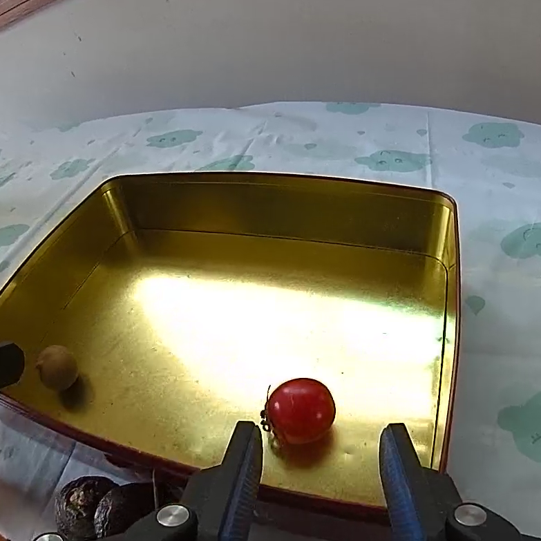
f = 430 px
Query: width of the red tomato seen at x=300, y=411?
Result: 28 mm
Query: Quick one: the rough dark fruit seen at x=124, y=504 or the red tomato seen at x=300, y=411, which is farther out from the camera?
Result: the red tomato
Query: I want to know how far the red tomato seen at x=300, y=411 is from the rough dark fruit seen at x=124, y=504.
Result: 79 mm
